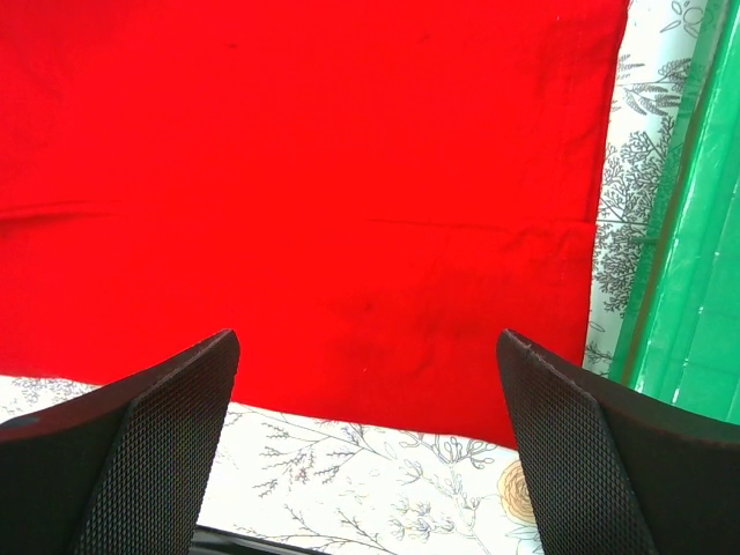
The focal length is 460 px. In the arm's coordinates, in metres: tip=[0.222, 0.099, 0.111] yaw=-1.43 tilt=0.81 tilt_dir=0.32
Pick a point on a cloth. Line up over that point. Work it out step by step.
Cloth: pixel (353, 184)
Spot straight below the gripper: (403, 303)
Gap right in the image ~ -0.027 m
Gap up in the image ~ 0.064 m
Image right, in the arm's axes = (cos(yaw), sin(yaw)) = (cos(-1.43), sin(-1.43)) = (0.140, -0.990)
Image up, in the arm's axes = (-sin(yaw), cos(yaw)) = (0.990, 0.140)
Move = gap right * image right + gap up * image up = -0.027 * (0.140, -0.990) + 0.064 * (0.990, 0.140) = (0.060, 0.036) m
Target = tip + move = (0.222, 0.099) + (0.060, 0.036) = (0.282, 0.135) m
Length of the move = sqrt(0.060**2 + 0.036**2) = 0.070 m
Lined up already (within 0.02 m)? 0.070 >= 0.02, so no
